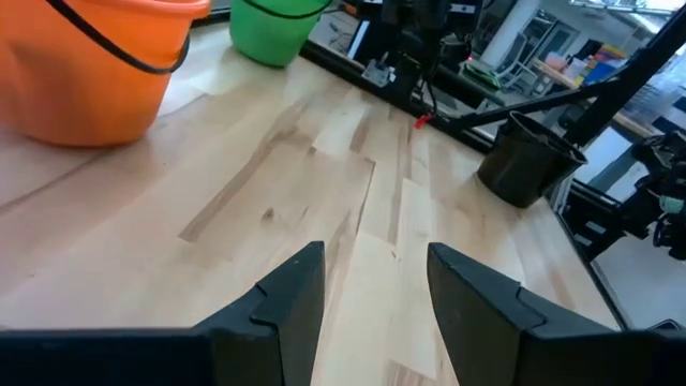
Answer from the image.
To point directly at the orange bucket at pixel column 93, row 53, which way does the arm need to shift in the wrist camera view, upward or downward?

up

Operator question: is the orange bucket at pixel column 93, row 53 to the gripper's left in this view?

yes

